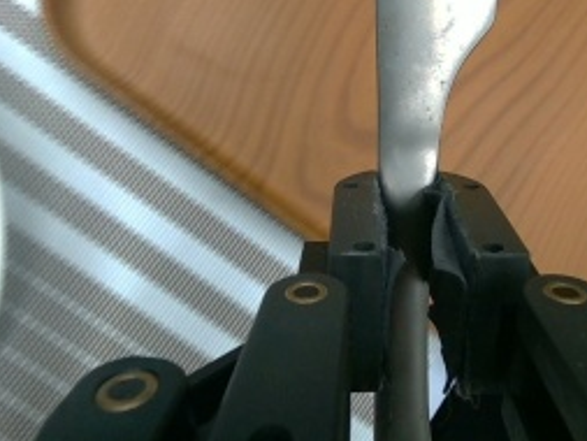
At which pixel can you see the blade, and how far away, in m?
(425, 63), 0.088 m

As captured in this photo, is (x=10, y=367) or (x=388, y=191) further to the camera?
(x=10, y=367)

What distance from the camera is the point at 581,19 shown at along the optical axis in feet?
0.695

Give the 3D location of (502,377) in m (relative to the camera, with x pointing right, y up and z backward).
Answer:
(0.035, -0.026, -0.079)

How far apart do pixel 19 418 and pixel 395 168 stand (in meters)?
0.173

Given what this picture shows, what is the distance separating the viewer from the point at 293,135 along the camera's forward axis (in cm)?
20.4

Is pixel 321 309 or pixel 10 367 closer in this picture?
pixel 321 309

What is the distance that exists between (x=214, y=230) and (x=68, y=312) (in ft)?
0.197

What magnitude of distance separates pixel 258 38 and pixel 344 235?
14.7 cm

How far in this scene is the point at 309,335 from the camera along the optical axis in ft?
0.219

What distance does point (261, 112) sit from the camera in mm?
205

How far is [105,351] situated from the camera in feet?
0.645

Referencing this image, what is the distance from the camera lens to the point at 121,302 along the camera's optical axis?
0.199 metres

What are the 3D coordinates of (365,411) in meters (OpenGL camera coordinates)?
(0.029, -0.076, -0.196)

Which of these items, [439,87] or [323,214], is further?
[323,214]

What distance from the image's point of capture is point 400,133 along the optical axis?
9.2cm

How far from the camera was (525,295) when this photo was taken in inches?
2.76

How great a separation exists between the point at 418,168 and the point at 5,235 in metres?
0.168
